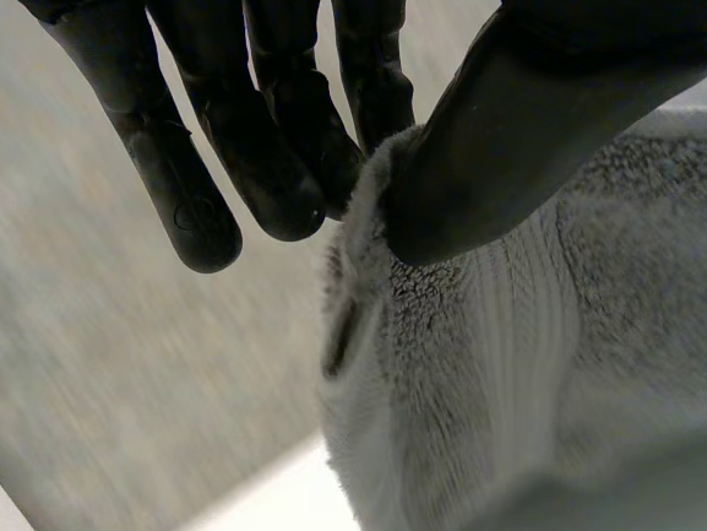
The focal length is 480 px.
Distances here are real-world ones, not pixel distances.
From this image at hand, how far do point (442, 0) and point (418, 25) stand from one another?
61 mm

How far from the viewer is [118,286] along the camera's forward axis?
0.60m

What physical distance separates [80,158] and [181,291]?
0.20 metres

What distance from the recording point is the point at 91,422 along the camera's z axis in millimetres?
598

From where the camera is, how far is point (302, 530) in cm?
51.4

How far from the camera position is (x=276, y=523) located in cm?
54.6

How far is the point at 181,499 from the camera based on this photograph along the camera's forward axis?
632 millimetres

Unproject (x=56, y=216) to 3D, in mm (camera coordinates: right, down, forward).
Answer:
(-362, -60, 581)

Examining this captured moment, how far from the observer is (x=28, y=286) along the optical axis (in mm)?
573

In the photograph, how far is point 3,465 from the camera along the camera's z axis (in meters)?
0.57

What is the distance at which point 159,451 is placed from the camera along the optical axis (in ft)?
2.05

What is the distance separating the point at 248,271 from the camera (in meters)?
0.65

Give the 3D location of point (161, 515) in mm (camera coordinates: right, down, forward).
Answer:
(-251, 327, 625)

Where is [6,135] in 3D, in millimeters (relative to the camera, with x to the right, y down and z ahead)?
(-411, -154, 562)

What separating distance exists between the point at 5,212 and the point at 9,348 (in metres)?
0.16

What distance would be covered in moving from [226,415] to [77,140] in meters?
0.40

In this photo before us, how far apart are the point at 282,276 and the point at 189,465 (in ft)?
0.92

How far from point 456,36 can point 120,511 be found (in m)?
0.83
